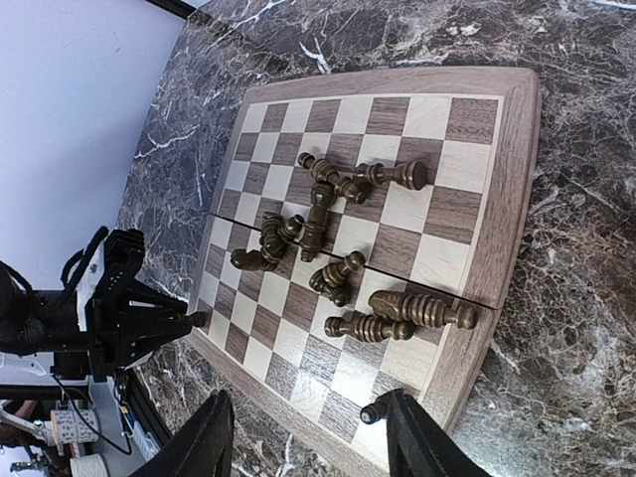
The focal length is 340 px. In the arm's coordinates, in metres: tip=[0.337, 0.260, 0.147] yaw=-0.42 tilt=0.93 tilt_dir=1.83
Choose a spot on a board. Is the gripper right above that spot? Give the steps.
Board: pixel (442, 240)
Going straight down, the gripper lands at: (434, 363)
Error right in the image ~ 0.008 m
Error up in the image ~ 0.069 m
Image right, in the arm's axes = (cos(yaw), sin(yaw)) = (cos(-0.42), sin(-0.42)) = (0.913, -0.408)
Image up, in the arm's axes = (-sin(yaw), cos(yaw)) = (0.408, 0.913)
Move = error right * image right + error up * image up = 0.008 * (0.913, -0.408) + 0.069 * (0.408, 0.913) = (0.035, 0.060) m
New position = tip + move = (0.337, 0.260) + (0.035, 0.060) = (0.372, 0.320) m
Distance to move = sqrt(0.035**2 + 0.060**2) = 0.069 m
Lined up (within 0.02 m)? 0.069 >= 0.02, so no
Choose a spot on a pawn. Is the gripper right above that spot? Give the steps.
Pawn: pixel (409, 174)
Going straight down, the gripper lands at: (434, 363)
Error right in the image ~ -0.001 m
Error up in the image ~ 0.108 m
Image right, in the arm's axes = (cos(yaw), sin(yaw)) = (cos(-0.42), sin(-0.42)) = (0.913, -0.408)
Image up, in the arm's axes = (-sin(yaw), cos(yaw)) = (0.408, 0.913)
Move = error right * image right + error up * image up = -0.001 * (0.913, -0.408) + 0.108 * (0.408, 0.913) = (0.043, 0.099) m
New position = tip + move = (0.337, 0.260) + (0.043, 0.099) = (0.380, 0.359) m
Distance to move = sqrt(0.043**2 + 0.099**2) = 0.108 m
Lined up (within 0.02 m)? 0.108 >= 0.02, so no
